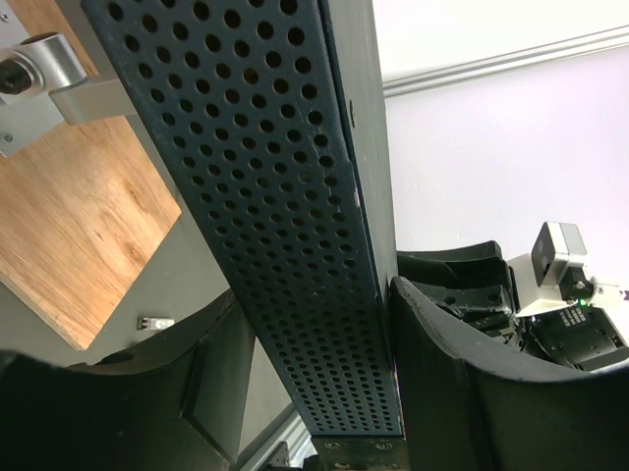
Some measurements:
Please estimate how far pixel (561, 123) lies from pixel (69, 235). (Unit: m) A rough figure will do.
Approximately 0.92 metres.
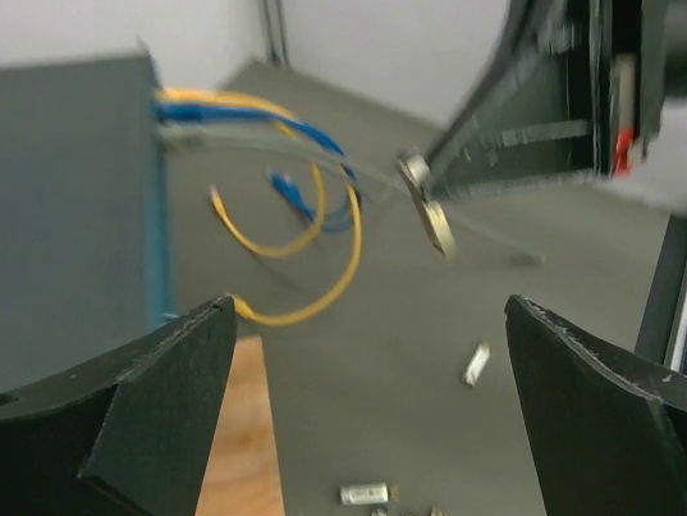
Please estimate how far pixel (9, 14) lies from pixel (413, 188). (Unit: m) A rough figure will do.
Approximately 0.50 metres.
